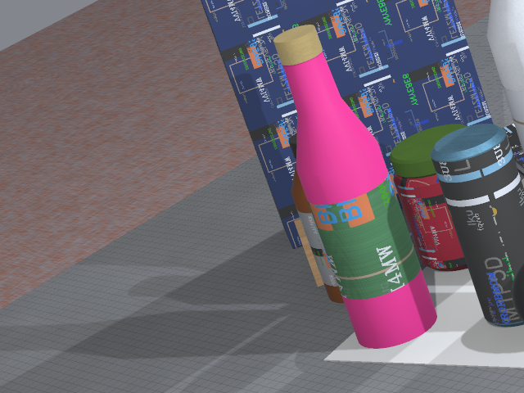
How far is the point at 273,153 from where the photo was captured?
157.9cm

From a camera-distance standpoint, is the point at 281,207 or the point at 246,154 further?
the point at 246,154

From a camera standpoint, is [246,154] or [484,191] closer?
[484,191]

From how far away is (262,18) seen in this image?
154.4cm

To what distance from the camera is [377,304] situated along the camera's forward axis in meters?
1.35

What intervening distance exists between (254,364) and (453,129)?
0.23m

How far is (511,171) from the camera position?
1297mm

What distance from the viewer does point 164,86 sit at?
5.17 meters

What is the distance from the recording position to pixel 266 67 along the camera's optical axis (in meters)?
1.56

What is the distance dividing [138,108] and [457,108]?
11.504ft

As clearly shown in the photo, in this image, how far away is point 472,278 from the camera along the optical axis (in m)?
1.33

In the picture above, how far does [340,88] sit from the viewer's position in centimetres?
157.0

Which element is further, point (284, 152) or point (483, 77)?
point (483, 77)

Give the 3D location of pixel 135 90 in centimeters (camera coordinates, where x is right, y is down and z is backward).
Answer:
(-34.2, -28.7, -523.3)

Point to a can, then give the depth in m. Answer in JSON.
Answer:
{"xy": [485, 212], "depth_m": 1.295}

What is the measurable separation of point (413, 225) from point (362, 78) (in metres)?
0.17

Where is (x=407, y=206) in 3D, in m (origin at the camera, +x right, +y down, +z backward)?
(0.108, 0.008, -1.444)
